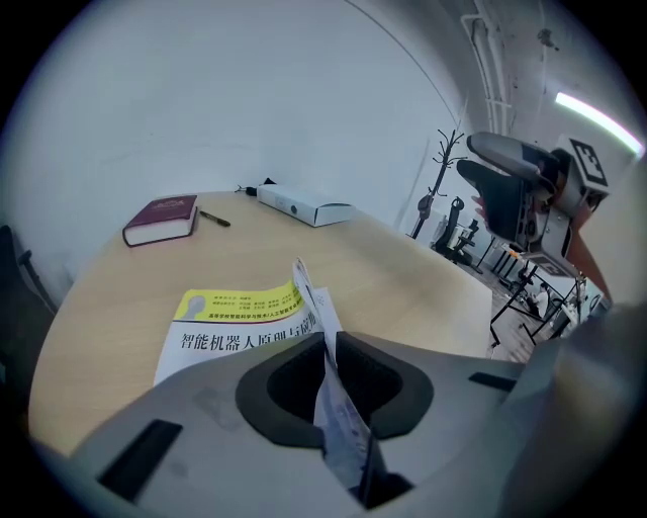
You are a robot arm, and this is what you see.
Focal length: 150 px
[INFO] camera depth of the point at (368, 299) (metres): 0.231
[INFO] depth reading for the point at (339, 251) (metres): 0.347
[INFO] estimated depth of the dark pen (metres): 0.352
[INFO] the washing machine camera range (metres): Not visible.
